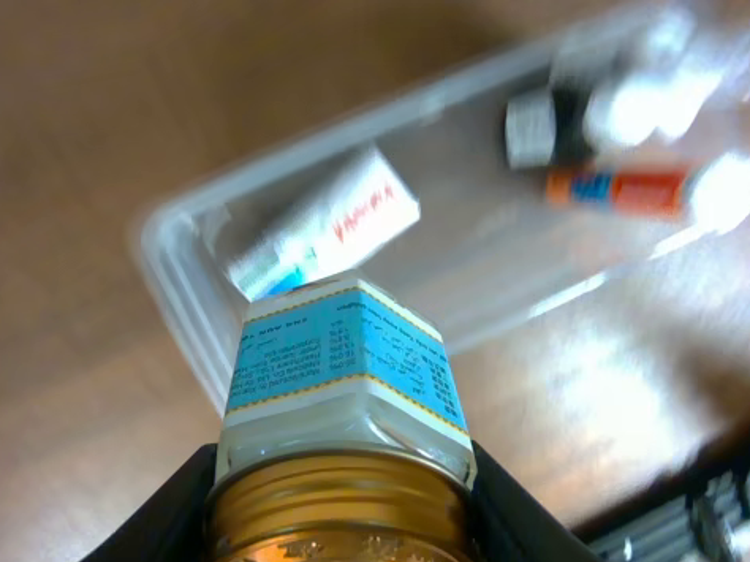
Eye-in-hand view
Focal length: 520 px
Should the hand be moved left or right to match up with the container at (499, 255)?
My answer: right.
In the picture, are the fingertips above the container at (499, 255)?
No.
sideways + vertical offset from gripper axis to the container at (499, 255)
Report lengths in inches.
Go 4.5 in right and 3.0 in down.
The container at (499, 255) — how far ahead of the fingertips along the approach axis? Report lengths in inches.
Around 11.1 in forward.
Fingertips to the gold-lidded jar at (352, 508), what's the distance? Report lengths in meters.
That's about 0.029 m.
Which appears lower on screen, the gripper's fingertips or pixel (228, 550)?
In the picture, pixel (228, 550) appears lower than the gripper's fingertips.
